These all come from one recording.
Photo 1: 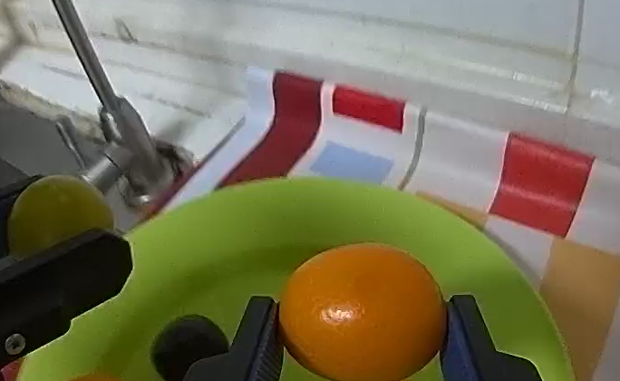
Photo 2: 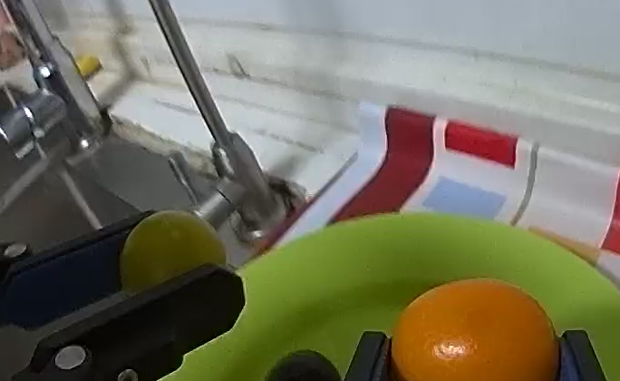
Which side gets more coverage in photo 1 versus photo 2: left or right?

right

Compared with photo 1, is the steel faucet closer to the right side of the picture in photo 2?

yes

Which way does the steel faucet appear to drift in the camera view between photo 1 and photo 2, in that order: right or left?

right

